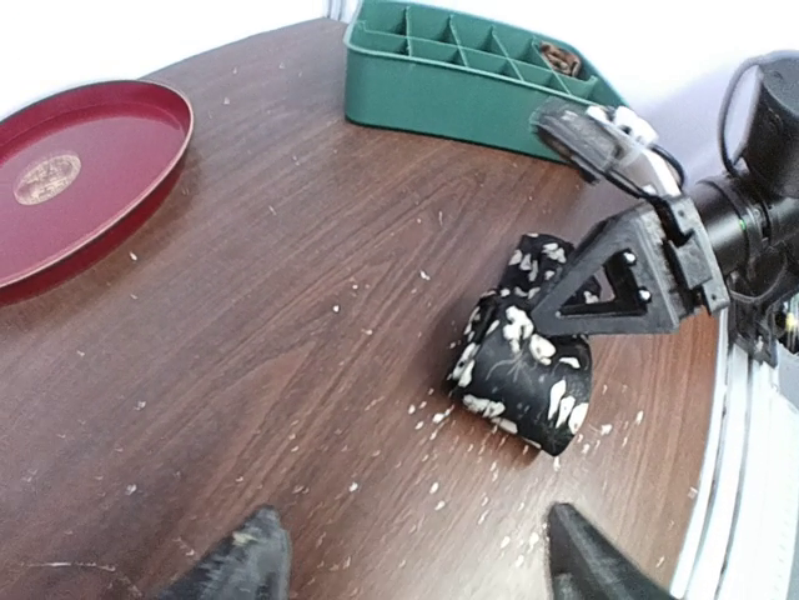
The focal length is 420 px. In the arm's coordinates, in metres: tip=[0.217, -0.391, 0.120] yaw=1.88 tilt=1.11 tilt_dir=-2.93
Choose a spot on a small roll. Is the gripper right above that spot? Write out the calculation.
Small roll: pixel (526, 380)
Going straight down, the gripper lands at: (376, 559)
Offset right in the image ~ 0.067 m
Offset up in the image ~ 0.081 m
Image right, in the arm's axes = (cos(yaw), sin(yaw)) = (cos(1.88), sin(1.88)) = (-0.304, 0.953)
Image up, in the arm's axes = (-sin(yaw), cos(yaw)) = (-0.953, -0.304)
Move = offset right * image right + offset up * image up = 0.067 * (-0.304, 0.953) + 0.081 * (-0.953, -0.304) = (-0.098, 0.039) m
Target = tip + move = (0.217, -0.391) + (-0.098, 0.039) = (0.119, -0.352) m
Distance to move = sqrt((-0.098)**2 + 0.039**2) = 0.105 m
Lined up (within 0.02 m)? 0.105 >= 0.02, so no
